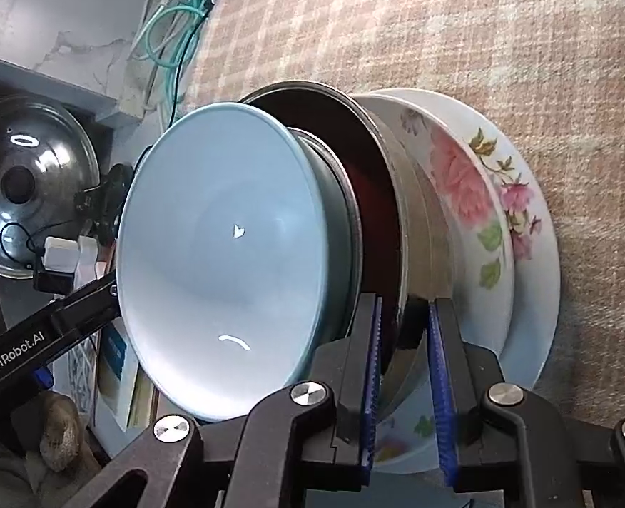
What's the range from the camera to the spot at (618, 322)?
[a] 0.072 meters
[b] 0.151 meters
b
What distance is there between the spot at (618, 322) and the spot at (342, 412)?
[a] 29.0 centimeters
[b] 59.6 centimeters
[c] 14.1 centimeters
c
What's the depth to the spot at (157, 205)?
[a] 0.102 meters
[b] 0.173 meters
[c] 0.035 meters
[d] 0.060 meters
b
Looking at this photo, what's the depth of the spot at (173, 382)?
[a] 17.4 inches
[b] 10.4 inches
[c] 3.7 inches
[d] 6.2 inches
d
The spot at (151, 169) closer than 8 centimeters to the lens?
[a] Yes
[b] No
b
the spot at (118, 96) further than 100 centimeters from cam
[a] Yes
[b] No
b
